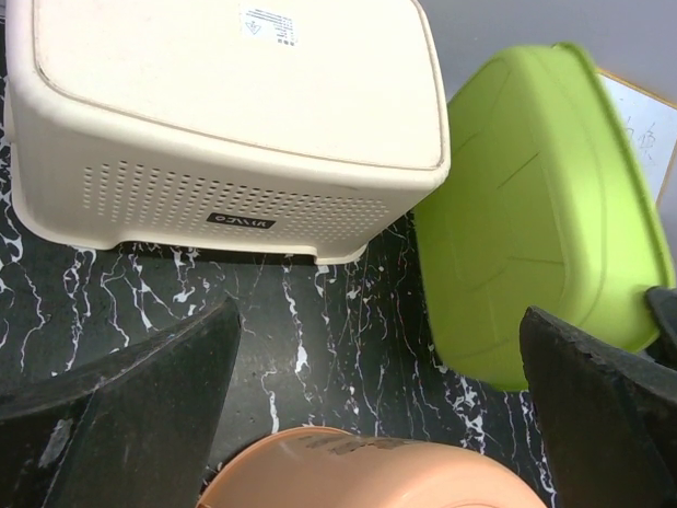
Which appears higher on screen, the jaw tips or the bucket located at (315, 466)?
the jaw tips
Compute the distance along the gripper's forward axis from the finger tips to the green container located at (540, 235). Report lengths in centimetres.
18.4
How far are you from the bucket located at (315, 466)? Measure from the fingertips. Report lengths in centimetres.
21.3
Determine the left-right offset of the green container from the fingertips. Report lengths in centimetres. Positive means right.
13.3
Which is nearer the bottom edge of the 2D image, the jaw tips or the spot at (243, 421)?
the spot at (243, 421)
